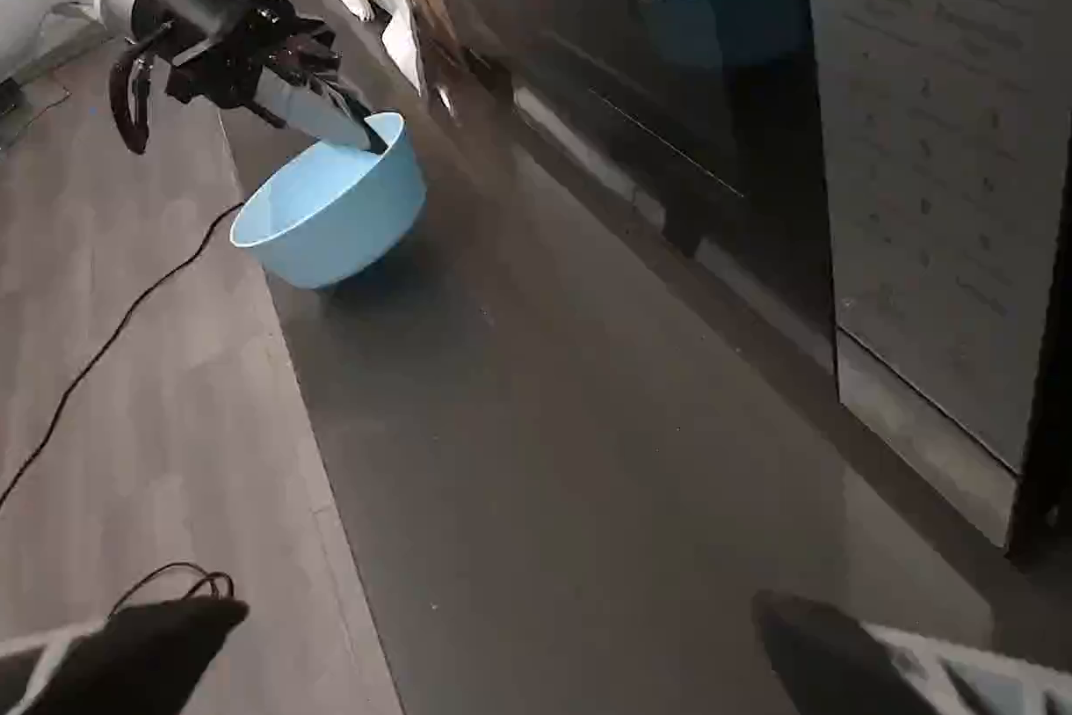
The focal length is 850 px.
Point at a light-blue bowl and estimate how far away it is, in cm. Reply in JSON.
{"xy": [336, 206], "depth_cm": 45.9}
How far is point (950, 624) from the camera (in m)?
0.26
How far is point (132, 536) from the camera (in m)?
1.73
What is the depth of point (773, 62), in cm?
25.2
